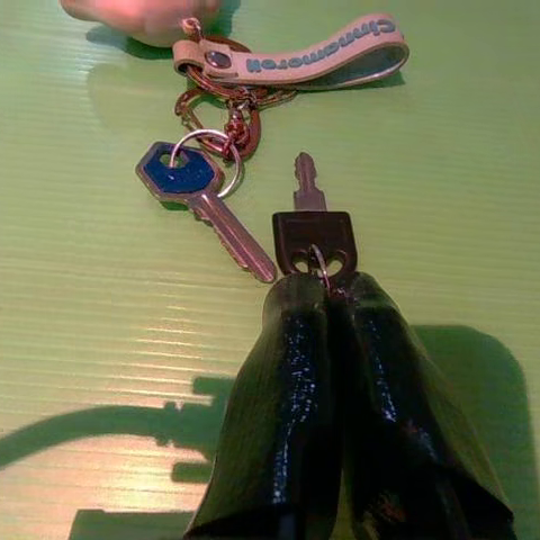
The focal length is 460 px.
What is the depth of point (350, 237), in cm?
11.6
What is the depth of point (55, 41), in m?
0.150
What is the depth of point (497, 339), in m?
0.111
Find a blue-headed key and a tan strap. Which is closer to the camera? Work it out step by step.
Blue-headed key: pixel (185, 176), depth ≈ 12.2 cm
Tan strap: pixel (303, 62), depth ≈ 14.2 cm
Depths: 12.2 < 14.2
Answer: blue-headed key
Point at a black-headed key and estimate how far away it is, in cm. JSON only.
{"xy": [312, 239], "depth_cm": 11.5}
